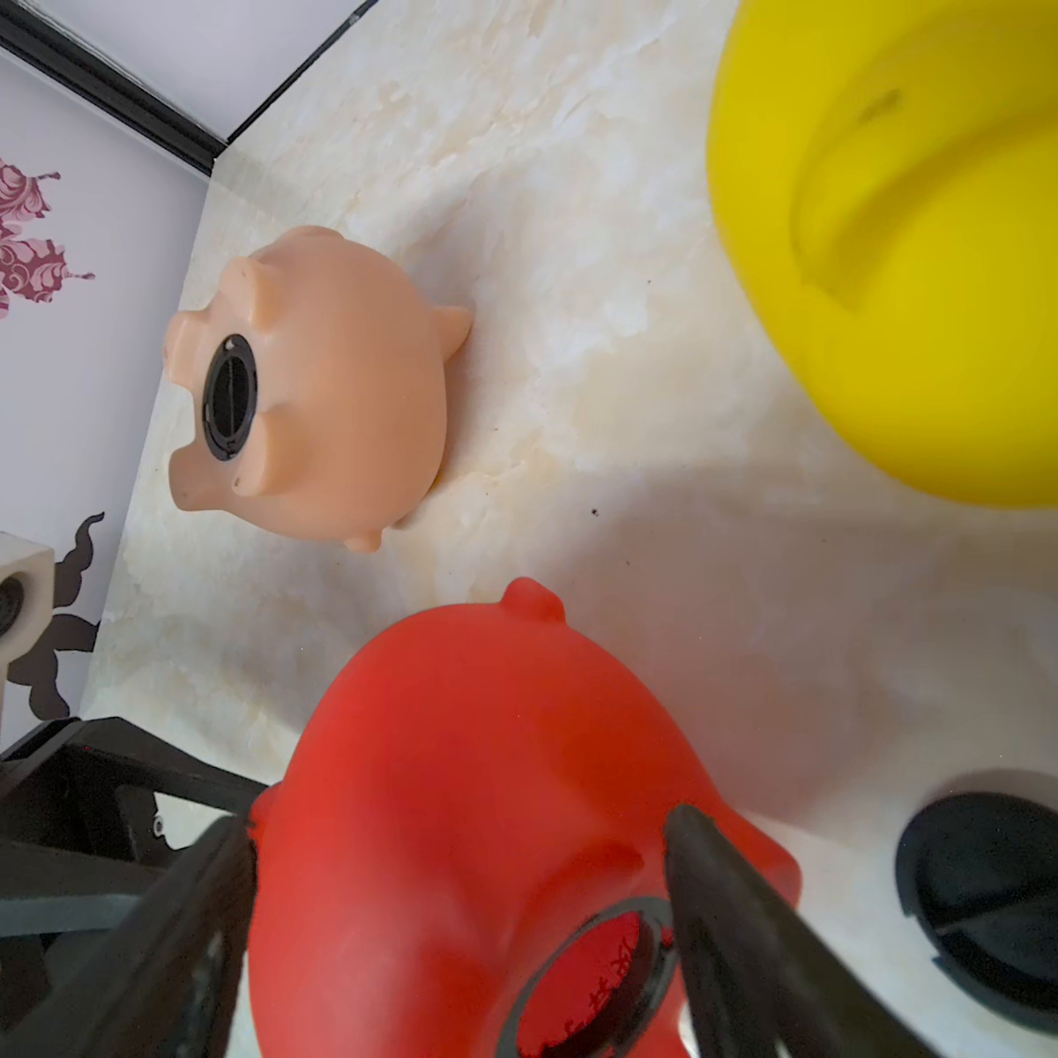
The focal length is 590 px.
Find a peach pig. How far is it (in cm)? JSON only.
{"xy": [337, 393], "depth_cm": 20.5}
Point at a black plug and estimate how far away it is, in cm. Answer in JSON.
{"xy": [1026, 902], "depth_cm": 11.4}
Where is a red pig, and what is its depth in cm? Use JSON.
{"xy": [456, 778], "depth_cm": 11.2}
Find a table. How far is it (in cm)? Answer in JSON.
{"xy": [546, 230], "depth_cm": 25.8}
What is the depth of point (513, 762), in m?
0.113
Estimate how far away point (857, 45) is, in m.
0.079
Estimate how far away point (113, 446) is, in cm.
64.2
